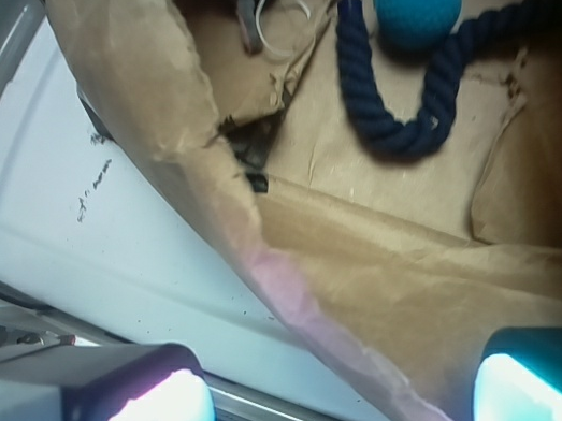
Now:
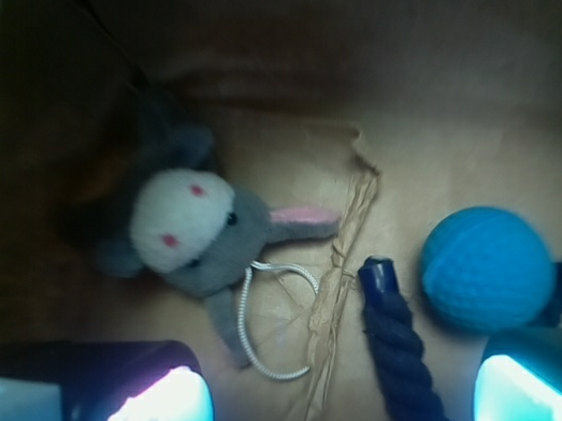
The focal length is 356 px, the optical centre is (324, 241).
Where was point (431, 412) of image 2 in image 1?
[366, 80]
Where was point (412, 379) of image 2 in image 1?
[357, 59]
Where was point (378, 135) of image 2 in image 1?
out of view
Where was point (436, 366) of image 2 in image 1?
[379, 72]
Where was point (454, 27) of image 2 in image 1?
out of view
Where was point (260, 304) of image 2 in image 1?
[271, 21]
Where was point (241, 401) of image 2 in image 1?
[248, 72]
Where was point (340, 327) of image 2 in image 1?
[320, 40]
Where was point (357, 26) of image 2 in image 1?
out of view
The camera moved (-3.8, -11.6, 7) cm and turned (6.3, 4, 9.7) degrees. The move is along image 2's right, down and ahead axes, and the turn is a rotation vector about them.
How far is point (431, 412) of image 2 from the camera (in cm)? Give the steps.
Same point in image 1: (366, 80)
Lens distortion: small
Without the rotation = (366, 80) rotated by (-6.3, -4, -9.7) degrees = (317, 123)
Parallax in y = 123 - 412 = -289 px
Pixels from centre = 123 - 241 = -118 px
Depth = (focal length · move down - pixels from centre · move ahead) / parallax = (356 · (-11.6) - (-118) · 7) / (-289) = (-4129.6 - (-826)) / (-289) = -3303.6 / (-289) = 11.4 cm
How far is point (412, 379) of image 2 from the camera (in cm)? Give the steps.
Same point in image 1: (357, 59)
Lens distortion: small
Without the rotation = (357, 59) rotated by (-6.3, -4, -9.7) degrees = (305, 105)
Parallax in y = 105 - 379 = -274 px
Pixels from centre = 105 - 241 = -136 px
Depth = (focal length · move down - pixels from centre · move ahead) / parallax = (356 · (-11.6) - (-136) · 7) / (-274) = (-4129.6 - (-952)) / (-274) = -3177.6 / (-274) = 11.6 cm
